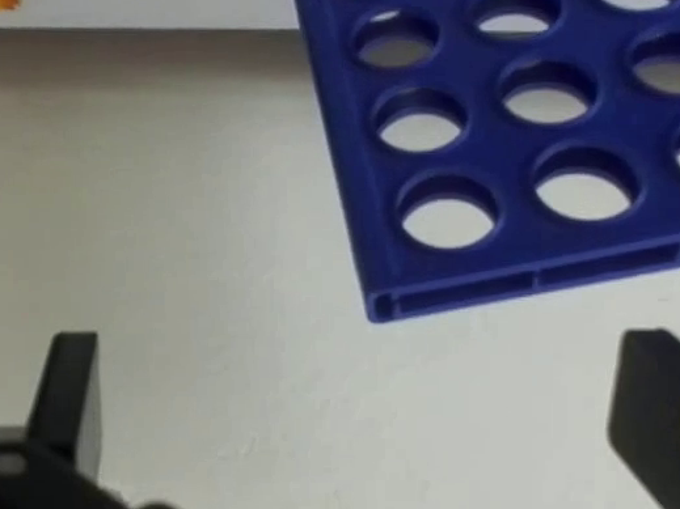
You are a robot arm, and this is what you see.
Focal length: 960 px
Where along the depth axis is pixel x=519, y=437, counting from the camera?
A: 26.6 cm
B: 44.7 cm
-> B
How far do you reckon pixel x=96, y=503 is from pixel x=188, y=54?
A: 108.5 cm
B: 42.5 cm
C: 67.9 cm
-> B
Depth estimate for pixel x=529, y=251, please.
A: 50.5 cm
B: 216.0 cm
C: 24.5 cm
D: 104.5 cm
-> C
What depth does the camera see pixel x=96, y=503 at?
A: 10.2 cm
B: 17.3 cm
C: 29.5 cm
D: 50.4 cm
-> A
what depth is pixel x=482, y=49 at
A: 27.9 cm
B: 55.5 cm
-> A
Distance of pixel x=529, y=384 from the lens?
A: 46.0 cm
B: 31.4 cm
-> A
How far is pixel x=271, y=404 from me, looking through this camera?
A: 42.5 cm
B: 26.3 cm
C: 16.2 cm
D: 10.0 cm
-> A
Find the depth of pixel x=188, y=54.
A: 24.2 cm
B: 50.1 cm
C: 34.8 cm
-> B
